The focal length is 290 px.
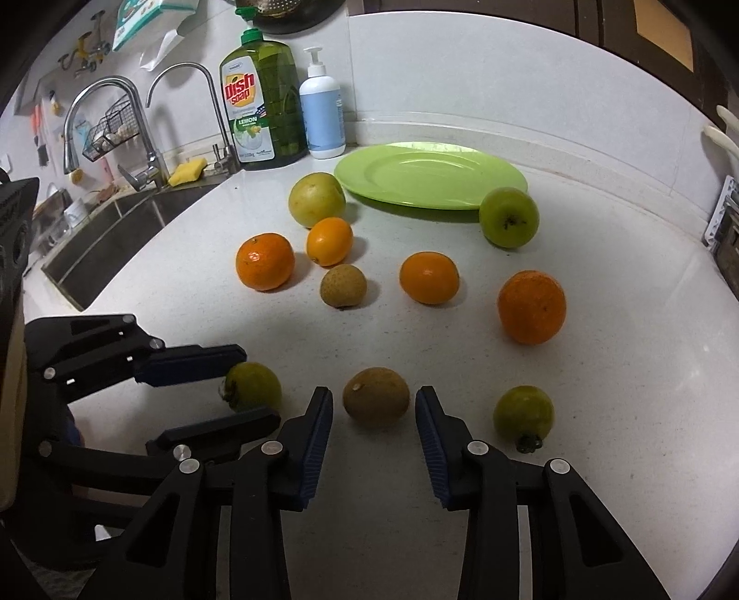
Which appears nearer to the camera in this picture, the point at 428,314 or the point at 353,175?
the point at 428,314

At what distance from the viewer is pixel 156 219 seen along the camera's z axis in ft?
1.756

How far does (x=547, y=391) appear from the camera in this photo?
0.130 meters

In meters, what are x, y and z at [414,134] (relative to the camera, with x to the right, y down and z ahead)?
(0.065, -0.292, 0.383)

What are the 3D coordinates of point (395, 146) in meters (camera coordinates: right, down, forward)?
(0.031, -0.243, 0.352)

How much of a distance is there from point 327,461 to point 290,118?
43.8cm

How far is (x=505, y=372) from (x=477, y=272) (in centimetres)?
8.2

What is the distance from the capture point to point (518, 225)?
0.184m

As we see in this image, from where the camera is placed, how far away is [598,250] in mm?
210

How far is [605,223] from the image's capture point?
0.813 ft

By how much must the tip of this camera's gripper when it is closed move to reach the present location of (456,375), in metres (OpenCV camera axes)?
(0.042, -0.006, 0.013)

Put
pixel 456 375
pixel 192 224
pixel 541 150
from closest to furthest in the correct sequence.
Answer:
pixel 456 375
pixel 192 224
pixel 541 150

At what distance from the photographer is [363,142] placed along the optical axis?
41.9 cm

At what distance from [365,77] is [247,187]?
0.260 metres

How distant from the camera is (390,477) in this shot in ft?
0.364

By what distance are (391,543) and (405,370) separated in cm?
8.7

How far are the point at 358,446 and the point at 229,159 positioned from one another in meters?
0.518

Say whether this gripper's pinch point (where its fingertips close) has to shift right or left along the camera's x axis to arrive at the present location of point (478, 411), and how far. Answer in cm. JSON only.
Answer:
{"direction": "right", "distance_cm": 5.0}

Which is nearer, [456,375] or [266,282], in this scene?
[456,375]

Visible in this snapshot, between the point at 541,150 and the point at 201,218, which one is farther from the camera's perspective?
the point at 541,150

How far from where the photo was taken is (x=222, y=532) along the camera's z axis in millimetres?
92

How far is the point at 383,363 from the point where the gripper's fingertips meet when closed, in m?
0.024

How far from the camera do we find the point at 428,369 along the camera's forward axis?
14.6 centimetres

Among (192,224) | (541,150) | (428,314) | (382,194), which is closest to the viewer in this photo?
(428,314)

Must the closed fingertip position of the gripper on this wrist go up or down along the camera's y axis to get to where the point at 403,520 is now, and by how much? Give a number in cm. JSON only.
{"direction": "down", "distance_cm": 4.9}

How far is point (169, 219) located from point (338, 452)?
71.6 centimetres

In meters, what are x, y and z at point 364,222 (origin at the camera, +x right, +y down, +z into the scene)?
(-0.008, -0.085, 0.244)
